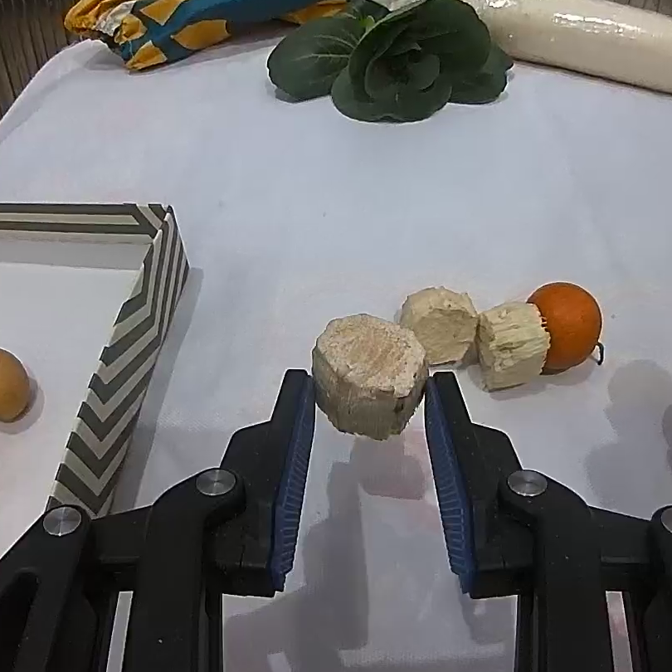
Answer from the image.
<question>Should the camera swing right or left to carry the orange at (573, 322) away from the centre of the view?</question>
<answer>Left</answer>
<question>If you trim the photo inward from its left edge, which gets cut off first, the pale cut chunk at (371, 367) or the orange at (573, 322)?</question>
<answer>The pale cut chunk</answer>
<question>If a point cloud filter discards everything nearer than a cutoff distance, which of the orange at (573, 322) or the pale cut chunk at (371, 367) could survive while the other is cut?</question>
<answer>The orange</answer>
<question>If the gripper always grabs whichever remaining object is closest to the camera, would it grab the orange at (573, 322) later than the pale cut chunk at (371, 367)?</question>
<answer>Yes</answer>
